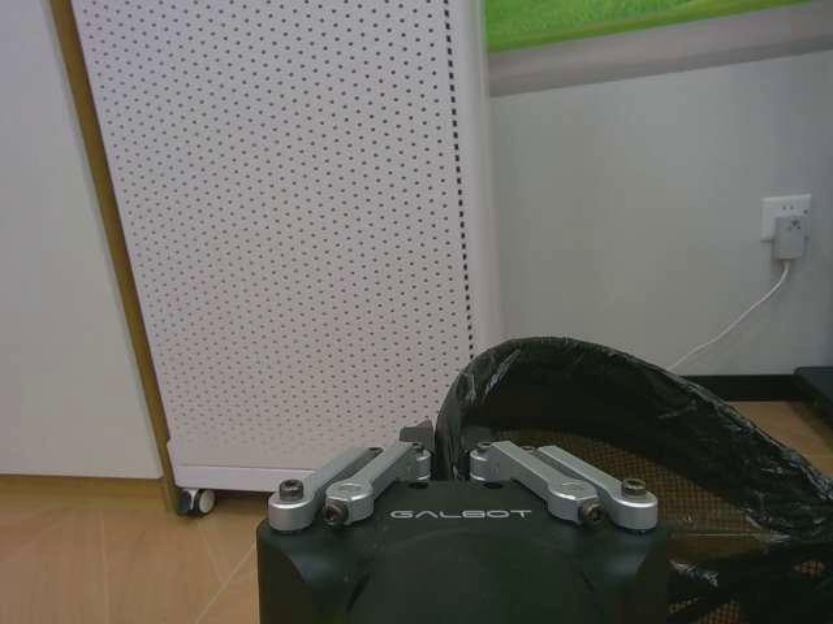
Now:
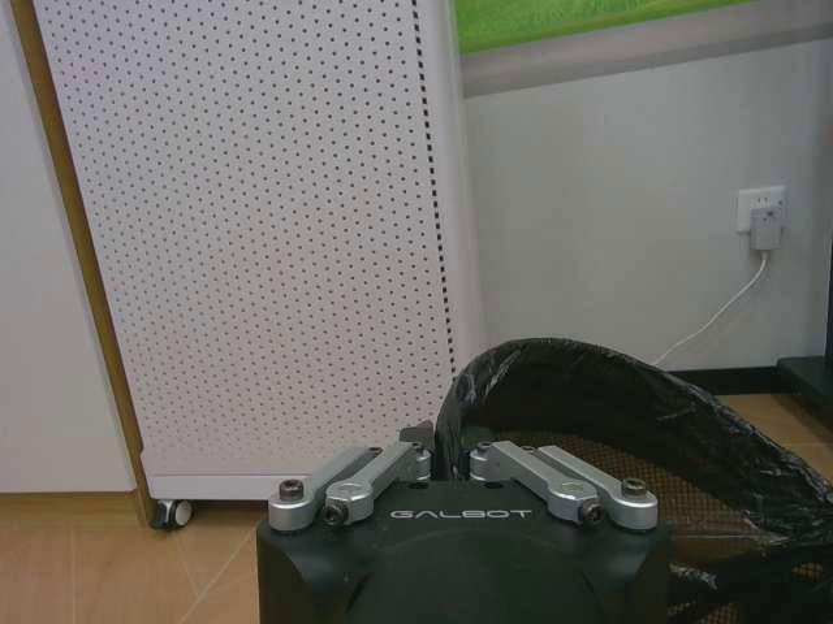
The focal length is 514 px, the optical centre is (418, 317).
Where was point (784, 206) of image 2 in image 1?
[809, 215]
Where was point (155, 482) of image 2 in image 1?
[180, 472]
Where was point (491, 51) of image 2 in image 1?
[518, 51]
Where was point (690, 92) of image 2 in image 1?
[719, 97]
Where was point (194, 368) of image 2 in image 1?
[221, 364]
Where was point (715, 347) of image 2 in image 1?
[733, 354]
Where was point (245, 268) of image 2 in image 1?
[272, 269]
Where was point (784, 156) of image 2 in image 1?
[813, 164]
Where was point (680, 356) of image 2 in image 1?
[697, 362]
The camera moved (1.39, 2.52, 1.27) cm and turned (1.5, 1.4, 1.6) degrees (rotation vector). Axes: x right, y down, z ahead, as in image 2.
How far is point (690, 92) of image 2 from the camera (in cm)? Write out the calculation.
Match in image 1: (719, 97)
Lens distortion: small
Corrected for the turn = (719, 97) rotated by (-1.5, -1.4, -1.6) degrees = (693, 108)
Disparity in y = 108 - 92 = 16 px
Pixels from centre = 108 - 317 = -209 px
Depth = (focal length * move down - pixels from centre * move ahead) / disparity = (514 * 2.52 - (-209) * 1.27) / 16 = (1295.28 - (-265.43)) / 16 = 1560.71 / 16 = 97.5 cm
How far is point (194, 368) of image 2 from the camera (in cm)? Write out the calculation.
Match in image 1: (221, 364)
Lens distortion: small
Corrected for the turn = (221, 364) rotated by (-1.5, -1.4, -1.6) degrees = (207, 384)
Disparity in y = 384 - 368 = 16 px
Pixels from centre = 384 - 317 = 67 px
Depth = (focal length * move down - pixels from centre * move ahead) / disparity = (514 * 2.52 - 67 * 1.27) / 16 = (1295.28 - 85.09) / 16 = 1210.19 / 16 = 75.6 cm
